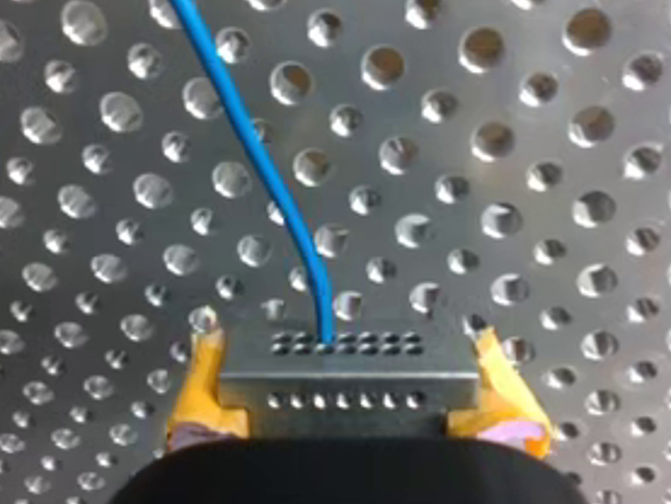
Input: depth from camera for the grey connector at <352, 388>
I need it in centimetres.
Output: That's 11.4 centimetres.
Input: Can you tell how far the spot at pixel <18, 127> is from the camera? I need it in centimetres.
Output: It's 17.1 centimetres away.
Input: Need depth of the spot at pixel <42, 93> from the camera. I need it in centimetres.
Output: Estimated at 16.5 centimetres.
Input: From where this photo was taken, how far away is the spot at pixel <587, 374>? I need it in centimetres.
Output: I'd estimate 19.2 centimetres.
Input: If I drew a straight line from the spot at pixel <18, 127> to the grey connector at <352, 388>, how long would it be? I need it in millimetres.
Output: Close to 108 millimetres.
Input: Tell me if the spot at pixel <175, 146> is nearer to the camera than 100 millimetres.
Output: Nope
